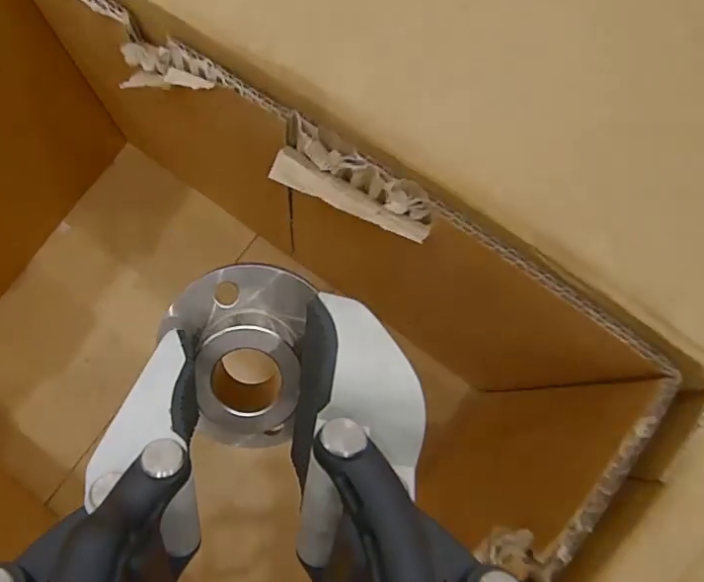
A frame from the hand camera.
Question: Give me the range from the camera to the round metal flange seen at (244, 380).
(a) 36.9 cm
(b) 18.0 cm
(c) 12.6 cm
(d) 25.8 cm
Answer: (c)

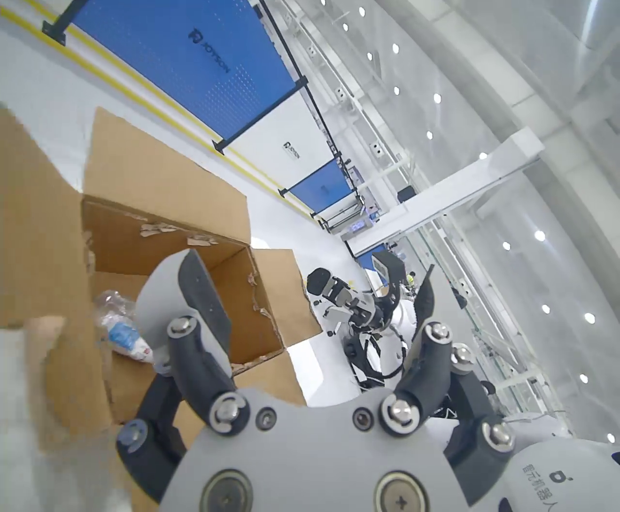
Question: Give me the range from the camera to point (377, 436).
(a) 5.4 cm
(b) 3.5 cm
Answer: (a)

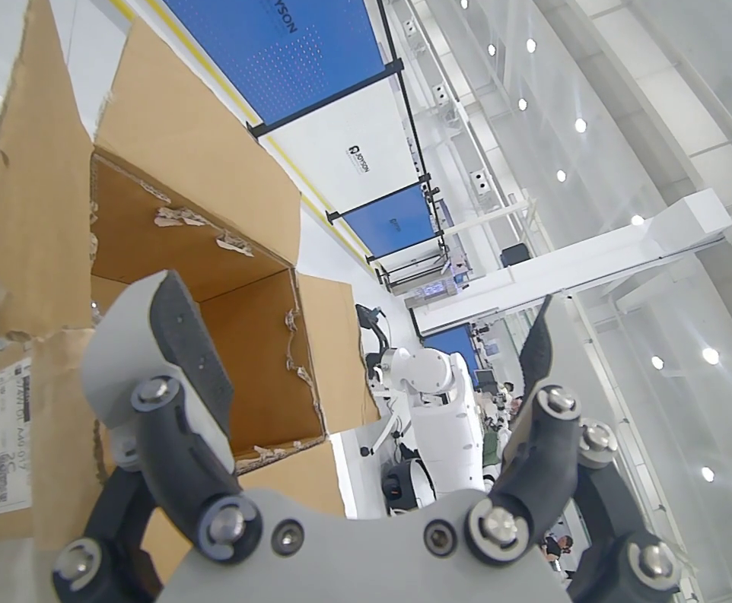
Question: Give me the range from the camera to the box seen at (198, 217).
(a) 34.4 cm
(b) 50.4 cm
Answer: (a)

